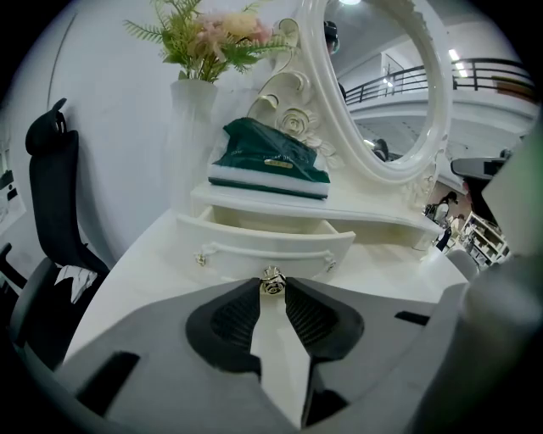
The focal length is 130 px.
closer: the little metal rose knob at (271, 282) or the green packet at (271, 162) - the little metal rose knob
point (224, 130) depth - 15.6cm
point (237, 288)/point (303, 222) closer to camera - point (237, 288)
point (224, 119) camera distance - 18.2cm
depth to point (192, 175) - 17.8cm
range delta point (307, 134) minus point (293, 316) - 12.8cm
